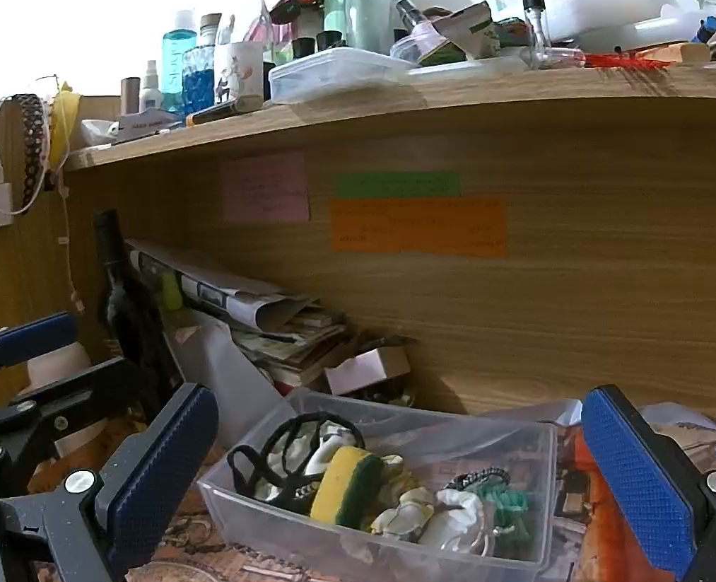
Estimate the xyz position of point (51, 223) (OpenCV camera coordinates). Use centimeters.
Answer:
(-33.2, -6.7, 38.1)

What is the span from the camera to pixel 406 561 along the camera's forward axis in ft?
0.726

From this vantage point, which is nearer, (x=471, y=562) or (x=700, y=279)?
(x=471, y=562)

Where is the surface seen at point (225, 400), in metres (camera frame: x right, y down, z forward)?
(-0.133, 0.110, 0.415)

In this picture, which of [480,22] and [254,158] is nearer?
[480,22]

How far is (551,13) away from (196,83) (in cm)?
26.7

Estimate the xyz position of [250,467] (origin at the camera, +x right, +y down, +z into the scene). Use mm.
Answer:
(-85, 137, 313)

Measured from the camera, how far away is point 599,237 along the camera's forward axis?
337 millimetres

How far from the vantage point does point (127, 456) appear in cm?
7.7

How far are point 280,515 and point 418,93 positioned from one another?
0.253 m

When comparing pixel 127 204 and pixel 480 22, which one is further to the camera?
pixel 127 204

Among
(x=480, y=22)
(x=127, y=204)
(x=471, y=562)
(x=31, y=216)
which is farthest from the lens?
(x=127, y=204)

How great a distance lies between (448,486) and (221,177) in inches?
17.12

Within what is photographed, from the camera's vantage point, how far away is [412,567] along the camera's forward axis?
0.222 meters

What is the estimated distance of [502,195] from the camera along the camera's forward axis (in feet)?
1.214

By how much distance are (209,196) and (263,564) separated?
436mm

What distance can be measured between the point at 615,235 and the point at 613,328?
88 millimetres

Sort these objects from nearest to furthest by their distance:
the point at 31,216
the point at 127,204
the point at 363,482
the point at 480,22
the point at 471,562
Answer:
the point at 480,22 → the point at 471,562 → the point at 363,482 → the point at 31,216 → the point at 127,204

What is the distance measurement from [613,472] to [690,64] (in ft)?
0.530

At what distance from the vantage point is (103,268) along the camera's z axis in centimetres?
37.0

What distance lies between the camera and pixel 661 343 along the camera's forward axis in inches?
12.99

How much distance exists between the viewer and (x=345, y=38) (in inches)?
11.91

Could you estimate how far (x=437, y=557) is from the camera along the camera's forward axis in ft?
0.689
